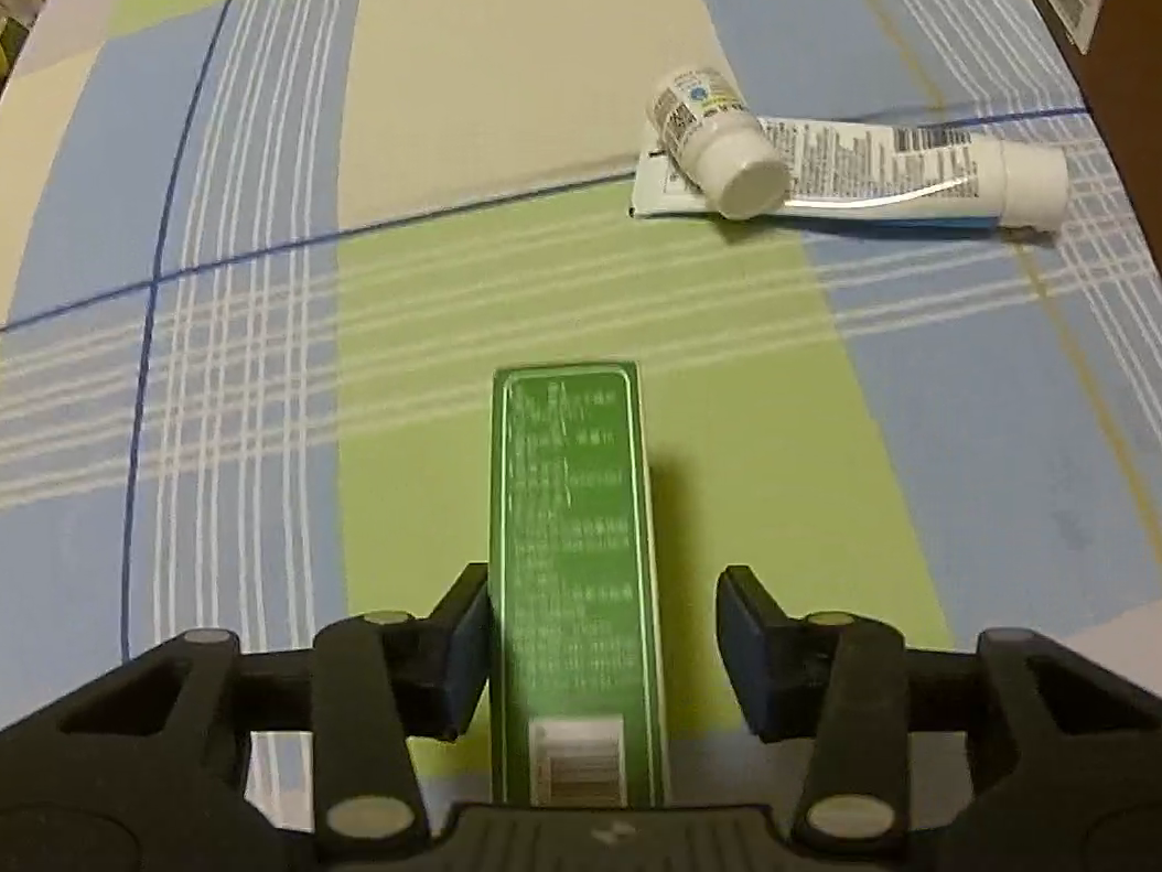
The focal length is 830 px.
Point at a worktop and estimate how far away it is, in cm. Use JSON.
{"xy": [526, 46], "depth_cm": 30.1}
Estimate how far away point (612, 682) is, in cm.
13.2
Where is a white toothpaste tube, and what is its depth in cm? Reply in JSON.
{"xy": [890, 179], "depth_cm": 24.1}
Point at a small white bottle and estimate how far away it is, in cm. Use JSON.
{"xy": [716, 140], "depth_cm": 23.2}
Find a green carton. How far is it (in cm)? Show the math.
Position in the image: (576, 564)
Opposite edges: (490, 589), (656, 582)
Span in the image = √((656 - 490)² + (589 - 582)²) = 166 px
Real span ≈ 2.9 cm
Depth = focal length · real span / span in the image = 830 · 2.9 / 166 = 14.5 cm
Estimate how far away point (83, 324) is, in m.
0.256
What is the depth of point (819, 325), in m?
0.234
